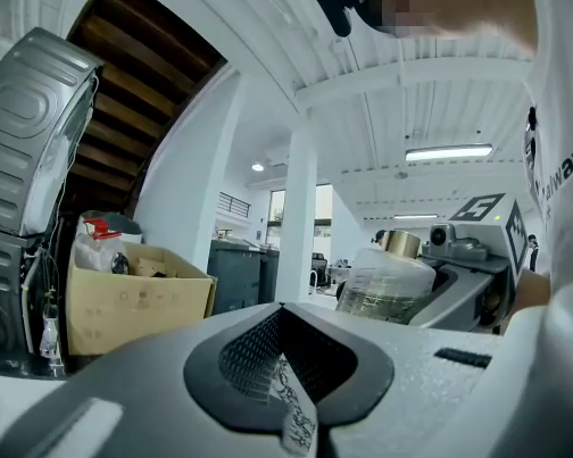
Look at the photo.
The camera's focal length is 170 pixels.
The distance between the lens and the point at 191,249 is 894 mm.
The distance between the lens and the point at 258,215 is 4836 mm.
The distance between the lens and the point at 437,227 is 151 mm.
